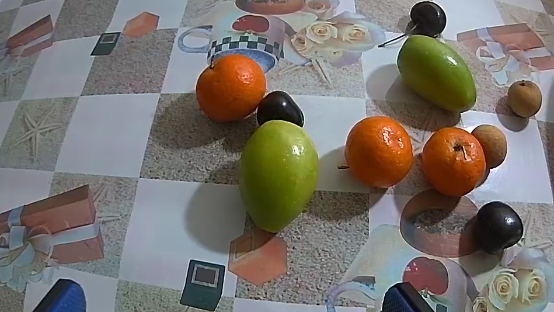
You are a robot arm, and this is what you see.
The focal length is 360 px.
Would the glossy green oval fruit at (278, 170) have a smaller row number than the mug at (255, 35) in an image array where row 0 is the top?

no

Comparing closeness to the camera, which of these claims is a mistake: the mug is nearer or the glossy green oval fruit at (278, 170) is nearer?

the mug is nearer

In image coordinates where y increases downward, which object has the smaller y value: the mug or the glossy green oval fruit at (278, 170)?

the mug

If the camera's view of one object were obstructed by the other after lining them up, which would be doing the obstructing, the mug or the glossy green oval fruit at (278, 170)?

the glossy green oval fruit

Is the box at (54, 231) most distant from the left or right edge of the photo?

right

